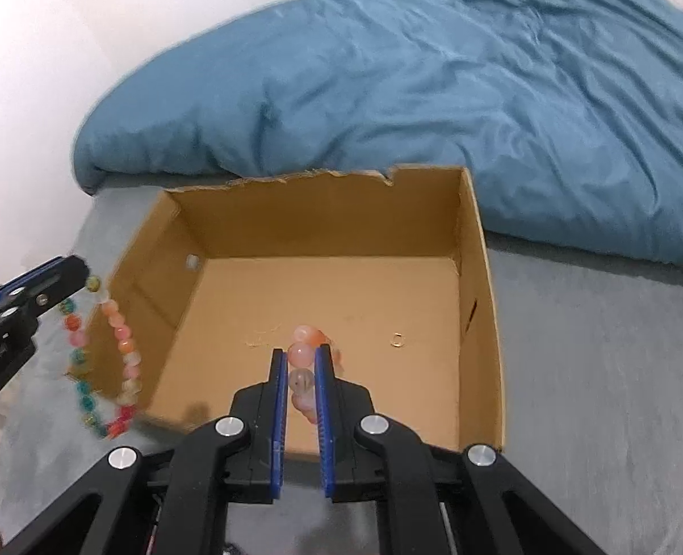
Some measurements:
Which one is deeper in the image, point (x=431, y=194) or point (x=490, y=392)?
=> Point (x=431, y=194)
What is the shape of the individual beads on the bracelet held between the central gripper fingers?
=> The individual beads are round.
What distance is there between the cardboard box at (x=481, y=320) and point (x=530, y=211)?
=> 15.2 cm
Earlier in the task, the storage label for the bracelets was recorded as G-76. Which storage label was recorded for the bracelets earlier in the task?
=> The storage label recorded for the bracelets was G-76.
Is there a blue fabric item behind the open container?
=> Yes, a blue fabric item lies behind the open container.
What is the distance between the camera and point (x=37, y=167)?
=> 95.5 cm
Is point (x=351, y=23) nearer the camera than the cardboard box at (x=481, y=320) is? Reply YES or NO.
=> NO
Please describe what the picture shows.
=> The picture shows black gripper fingers holding a beaded bracelet over an open cardboard box on a grey fabric surface, with another colourful beaded strand hanging from a second gripper at the left and blue bedding behind.
